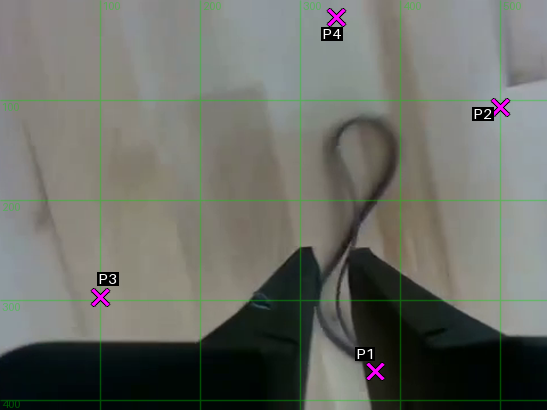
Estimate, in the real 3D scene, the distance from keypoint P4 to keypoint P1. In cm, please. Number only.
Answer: 11.6
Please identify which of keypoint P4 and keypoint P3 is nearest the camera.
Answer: keypoint P4
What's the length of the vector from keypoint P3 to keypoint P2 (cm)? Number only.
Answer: 17.1
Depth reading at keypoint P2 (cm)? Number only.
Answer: 13.1
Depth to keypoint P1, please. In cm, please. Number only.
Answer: 8.1
